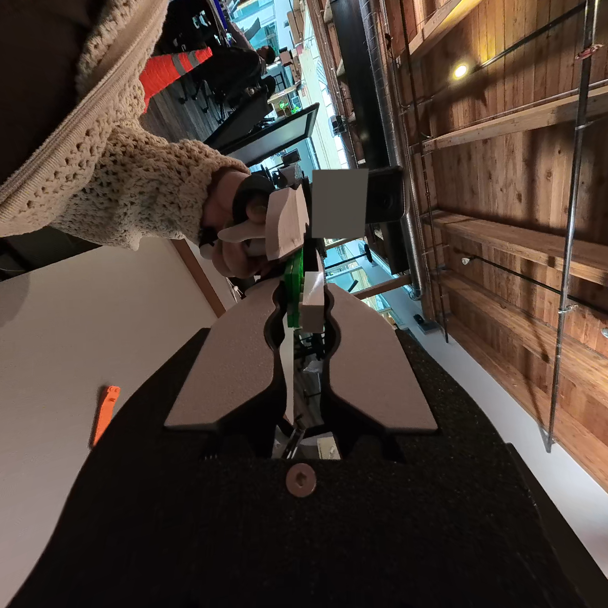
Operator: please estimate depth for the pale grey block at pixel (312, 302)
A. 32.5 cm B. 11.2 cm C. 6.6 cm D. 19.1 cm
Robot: B. 11.2 cm
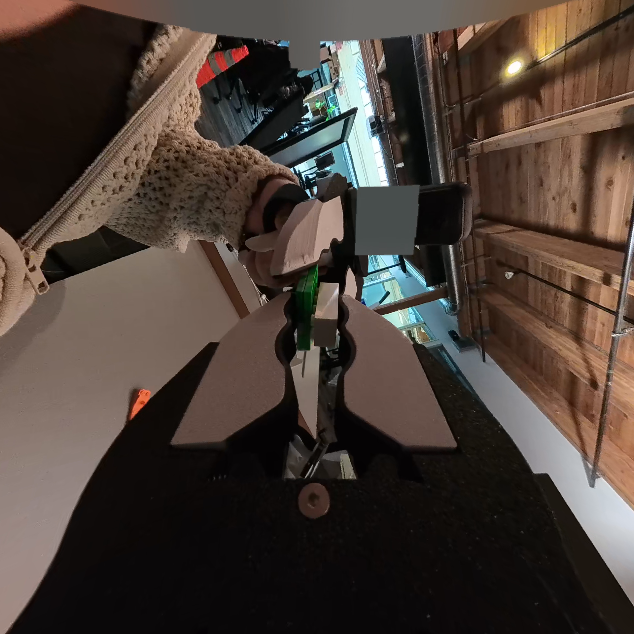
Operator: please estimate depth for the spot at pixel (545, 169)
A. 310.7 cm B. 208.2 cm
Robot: A. 310.7 cm
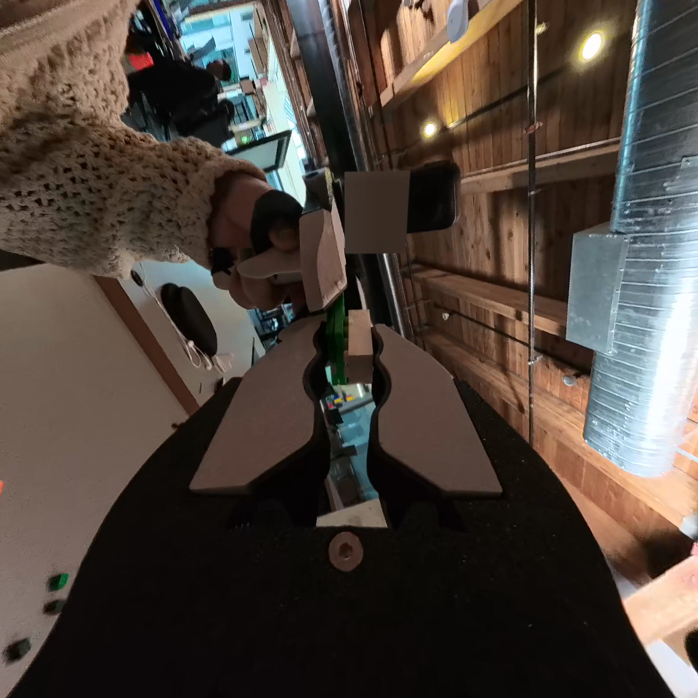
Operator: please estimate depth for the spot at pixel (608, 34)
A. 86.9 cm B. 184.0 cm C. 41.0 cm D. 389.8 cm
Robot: B. 184.0 cm
